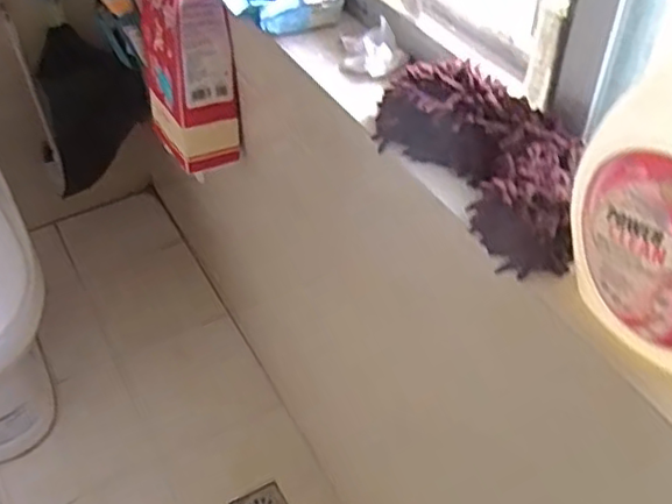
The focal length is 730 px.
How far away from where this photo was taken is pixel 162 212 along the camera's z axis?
2203mm

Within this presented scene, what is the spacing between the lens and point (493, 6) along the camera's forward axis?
1.125 meters

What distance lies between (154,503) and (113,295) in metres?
0.664

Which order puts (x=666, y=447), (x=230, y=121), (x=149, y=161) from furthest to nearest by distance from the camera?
(x=149, y=161)
(x=666, y=447)
(x=230, y=121)

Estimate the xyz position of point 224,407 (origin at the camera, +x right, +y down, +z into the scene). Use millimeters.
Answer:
(-255, 356, 1656)

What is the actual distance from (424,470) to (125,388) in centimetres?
72.8

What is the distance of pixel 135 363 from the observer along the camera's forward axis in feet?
5.778

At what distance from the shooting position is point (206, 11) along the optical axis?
3.448ft

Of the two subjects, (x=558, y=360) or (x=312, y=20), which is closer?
(x=312, y=20)

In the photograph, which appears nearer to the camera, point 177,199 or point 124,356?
point 124,356

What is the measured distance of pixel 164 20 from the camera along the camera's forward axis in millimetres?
1085

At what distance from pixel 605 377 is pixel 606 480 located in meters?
0.193

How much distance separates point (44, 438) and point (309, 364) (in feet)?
1.986

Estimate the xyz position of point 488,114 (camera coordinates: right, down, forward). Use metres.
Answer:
(0.142, -0.128, 0.674)

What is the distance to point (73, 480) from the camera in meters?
1.552

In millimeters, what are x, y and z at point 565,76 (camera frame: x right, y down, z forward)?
(202, -155, 639)

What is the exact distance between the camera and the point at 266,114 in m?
1.277

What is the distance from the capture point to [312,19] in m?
0.924

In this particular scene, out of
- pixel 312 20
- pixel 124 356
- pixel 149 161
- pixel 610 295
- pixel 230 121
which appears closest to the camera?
pixel 610 295

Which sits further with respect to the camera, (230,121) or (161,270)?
(161,270)

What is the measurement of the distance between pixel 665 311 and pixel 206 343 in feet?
4.586

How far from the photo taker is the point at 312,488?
1500 millimetres

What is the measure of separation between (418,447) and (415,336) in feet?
0.790
